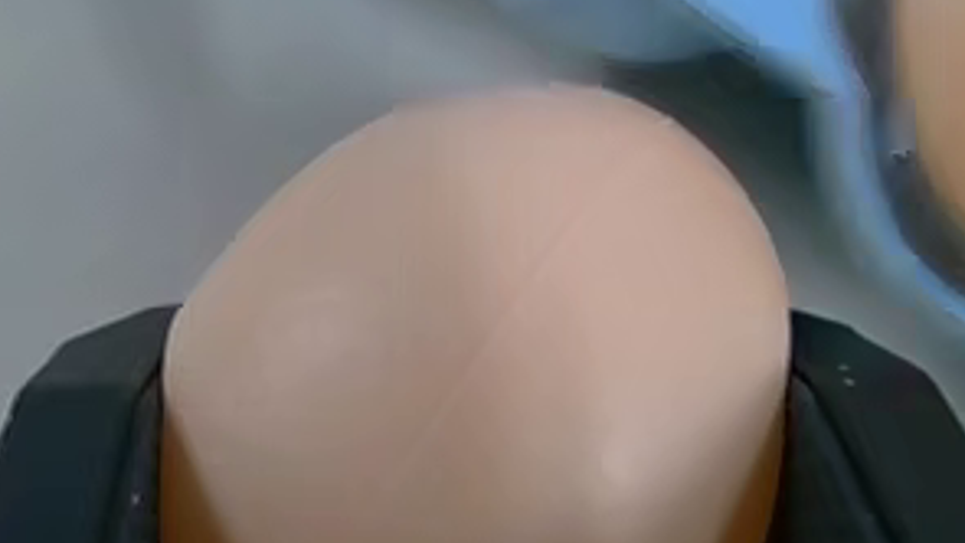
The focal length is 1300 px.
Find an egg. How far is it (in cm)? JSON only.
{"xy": [475, 377], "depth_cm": 7.1}
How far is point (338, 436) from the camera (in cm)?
7.2
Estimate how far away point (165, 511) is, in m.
0.077
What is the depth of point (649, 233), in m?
0.077
